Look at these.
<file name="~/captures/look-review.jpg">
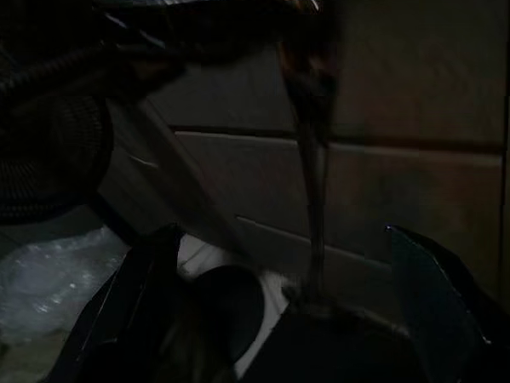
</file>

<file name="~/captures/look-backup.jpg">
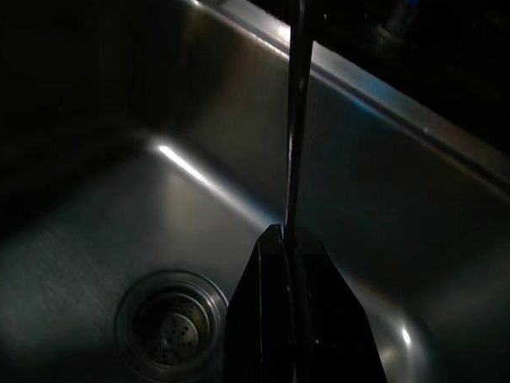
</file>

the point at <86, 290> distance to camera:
325 mm
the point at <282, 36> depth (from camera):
309 mm
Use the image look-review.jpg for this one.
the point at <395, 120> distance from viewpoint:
306 mm
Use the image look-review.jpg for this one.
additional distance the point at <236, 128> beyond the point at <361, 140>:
127 mm
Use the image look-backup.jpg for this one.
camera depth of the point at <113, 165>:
403 mm
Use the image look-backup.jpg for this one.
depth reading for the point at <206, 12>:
328 mm
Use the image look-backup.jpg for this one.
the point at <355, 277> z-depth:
370 mm
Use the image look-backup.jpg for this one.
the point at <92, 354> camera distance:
297 mm
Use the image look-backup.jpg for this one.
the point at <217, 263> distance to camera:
366 mm
